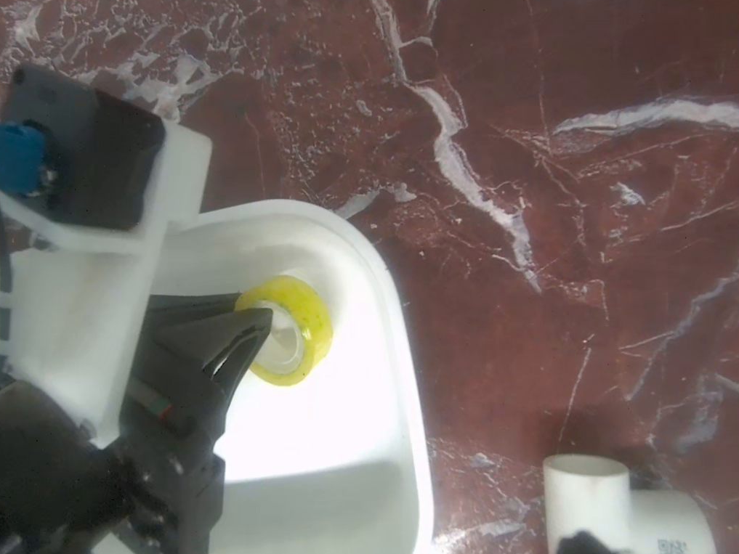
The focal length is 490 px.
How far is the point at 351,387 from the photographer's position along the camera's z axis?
0.254 metres

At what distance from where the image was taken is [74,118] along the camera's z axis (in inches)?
4.56

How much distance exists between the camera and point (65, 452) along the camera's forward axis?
0.135 metres

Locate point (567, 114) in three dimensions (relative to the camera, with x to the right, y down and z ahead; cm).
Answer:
(9.5, -7.4, 25.2)

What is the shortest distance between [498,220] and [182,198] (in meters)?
0.165

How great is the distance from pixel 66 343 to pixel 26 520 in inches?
1.79

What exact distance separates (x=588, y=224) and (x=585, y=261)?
0.017m

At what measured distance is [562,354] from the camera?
0.252 metres

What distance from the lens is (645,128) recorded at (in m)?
0.250

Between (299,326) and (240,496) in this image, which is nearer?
(299,326)

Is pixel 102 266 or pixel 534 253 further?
pixel 534 253

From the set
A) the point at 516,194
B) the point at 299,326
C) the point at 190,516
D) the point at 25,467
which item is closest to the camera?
the point at 25,467

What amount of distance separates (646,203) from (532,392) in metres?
0.100

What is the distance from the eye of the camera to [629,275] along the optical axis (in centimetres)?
25.1

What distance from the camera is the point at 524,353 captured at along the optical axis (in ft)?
0.832

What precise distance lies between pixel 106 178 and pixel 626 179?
23.2 centimetres

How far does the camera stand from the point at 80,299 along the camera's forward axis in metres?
0.137

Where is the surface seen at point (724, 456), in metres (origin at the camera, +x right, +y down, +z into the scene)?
(0.164, 0.079, 0.248)

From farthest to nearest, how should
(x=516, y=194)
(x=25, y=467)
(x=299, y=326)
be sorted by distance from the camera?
1. (x=516, y=194)
2. (x=299, y=326)
3. (x=25, y=467)

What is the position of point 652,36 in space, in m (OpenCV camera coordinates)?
(0.133, -0.107, 0.250)

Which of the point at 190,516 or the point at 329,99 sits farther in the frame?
the point at 329,99

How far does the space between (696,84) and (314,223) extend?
0.195m

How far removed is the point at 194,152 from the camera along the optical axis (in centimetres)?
13.8
